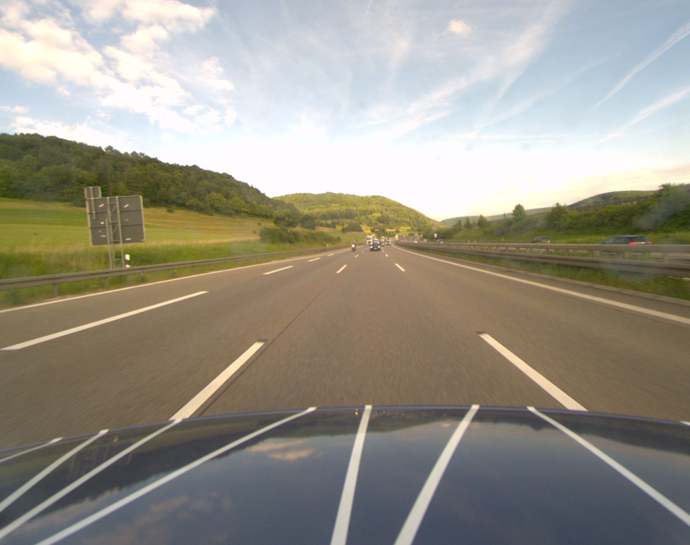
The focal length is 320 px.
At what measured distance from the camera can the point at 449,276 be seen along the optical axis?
14.3 m

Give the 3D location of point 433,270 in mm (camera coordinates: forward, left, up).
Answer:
(16989, -4907, 111)

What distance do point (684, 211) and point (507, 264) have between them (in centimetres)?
4575

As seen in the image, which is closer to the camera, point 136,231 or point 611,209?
point 136,231

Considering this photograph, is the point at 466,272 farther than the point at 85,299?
Yes

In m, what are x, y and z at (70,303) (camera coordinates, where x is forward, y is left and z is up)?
(10.76, 8.53, -0.91)

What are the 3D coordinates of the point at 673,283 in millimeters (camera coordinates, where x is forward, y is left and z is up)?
(8031, -9038, -316)

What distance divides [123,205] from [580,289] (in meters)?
21.1

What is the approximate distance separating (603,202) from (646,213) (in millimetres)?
19177

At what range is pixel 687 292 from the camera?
6669 mm

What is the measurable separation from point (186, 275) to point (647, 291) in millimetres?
19355

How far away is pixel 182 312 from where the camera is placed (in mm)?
8548

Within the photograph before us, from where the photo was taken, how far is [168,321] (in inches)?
299

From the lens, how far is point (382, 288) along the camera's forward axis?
11285 mm

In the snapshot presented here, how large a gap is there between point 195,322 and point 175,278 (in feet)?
36.0

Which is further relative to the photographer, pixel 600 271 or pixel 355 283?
pixel 355 283

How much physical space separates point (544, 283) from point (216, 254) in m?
28.7

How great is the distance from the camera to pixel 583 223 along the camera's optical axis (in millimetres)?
57996

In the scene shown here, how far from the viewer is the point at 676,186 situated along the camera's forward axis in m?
42.3

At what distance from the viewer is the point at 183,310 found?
29.3ft

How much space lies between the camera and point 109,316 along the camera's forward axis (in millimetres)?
8439

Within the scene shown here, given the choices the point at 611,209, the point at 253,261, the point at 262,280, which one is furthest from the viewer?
the point at 611,209

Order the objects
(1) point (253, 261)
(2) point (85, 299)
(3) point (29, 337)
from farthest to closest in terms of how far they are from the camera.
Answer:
(1) point (253, 261) > (2) point (85, 299) > (3) point (29, 337)
